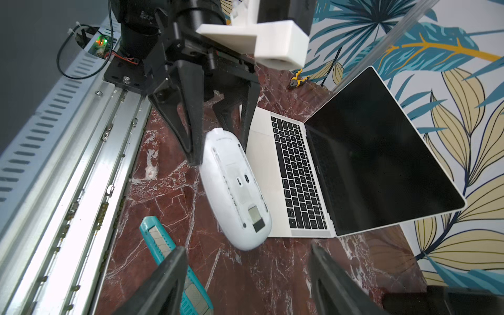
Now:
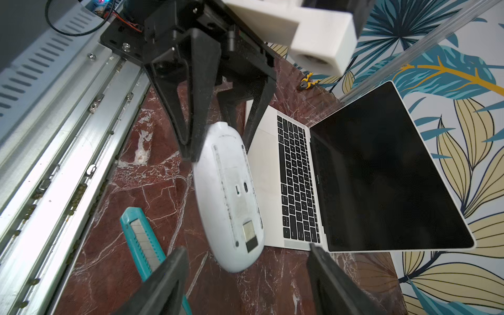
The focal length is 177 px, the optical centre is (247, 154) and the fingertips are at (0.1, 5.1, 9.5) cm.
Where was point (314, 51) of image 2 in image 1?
[272, 54]
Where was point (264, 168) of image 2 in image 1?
[264, 168]
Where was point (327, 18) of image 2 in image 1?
[276, 27]
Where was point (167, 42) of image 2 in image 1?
[162, 74]
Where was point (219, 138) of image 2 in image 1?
[217, 141]
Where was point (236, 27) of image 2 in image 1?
[213, 49]
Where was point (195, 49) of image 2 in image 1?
[182, 75]
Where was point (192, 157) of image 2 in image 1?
[196, 161]
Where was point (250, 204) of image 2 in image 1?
[252, 192]
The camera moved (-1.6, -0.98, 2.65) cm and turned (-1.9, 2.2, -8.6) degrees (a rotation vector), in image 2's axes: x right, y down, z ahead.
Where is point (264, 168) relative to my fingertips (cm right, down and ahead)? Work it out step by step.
Same point in image 1: (264, 168)
Lens distortion: small
Without the rotation = (264, 168) rotated by (1.9, -2.2, 8.6) degrees = (255, 164)
Shift in x = 255 − 264 = -9 px, too small to triangulate
Depth ≈ 36.1 cm
Right of the camera ≈ 3.4 cm
Down from the camera ≈ 2.7 cm
Offset = (right, down, depth) − fingertips = (3.4, 2.7, 36.1) − (0.1, 5.1, 9.5) = (3.3, -2.4, 26.6) cm
Between the fingers? no
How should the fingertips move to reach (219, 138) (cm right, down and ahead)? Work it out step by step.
Same point in image 1: (217, 141)
Lens distortion: small
Without the rotation = (217, 141) rotated by (1.9, -2.2, 8.6) degrees = (213, 130)
Shift in y = 130 − 138 = -8 px, too small to triangulate
Depth ≈ 14.2 cm
Right of the camera = (x − centre x) × depth ÷ focal length = (219 − 247) × 14.2 ÷ 177 = -2.2 cm
Down from the camera = (y − centre y) × depth ÷ focal length = (138 − 154) × 14.2 ÷ 177 = -1.3 cm
Offset = (right, down, depth) − fingertips = (-2.2, -1.3, 14.2) − (0.1, 5.1, 9.5) = (-2.3, -6.4, 4.7) cm
Between the fingers? no
